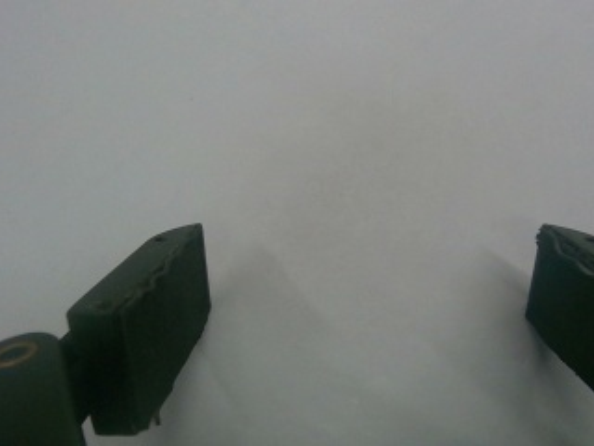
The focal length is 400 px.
> Report the depth value at the spot at pixel [346, 424]. [inches] Number only.
3.5
> Is the spot at pixel [147, 144] more in the foreground than the spot at pixel [537, 411]? Answer yes or no.
no
> Which is more close to camera, the spot at pixel [77, 77] or the spot at pixel [557, 365]?
spot at pixel [557, 365]
> Tell me the distance from the camera to the spot at pixel [561, 298]. [inches] Number only.
2.9
> Estimate how far from the lens the spot at pixel [581, 411] is. [inches] Number only.
3.4
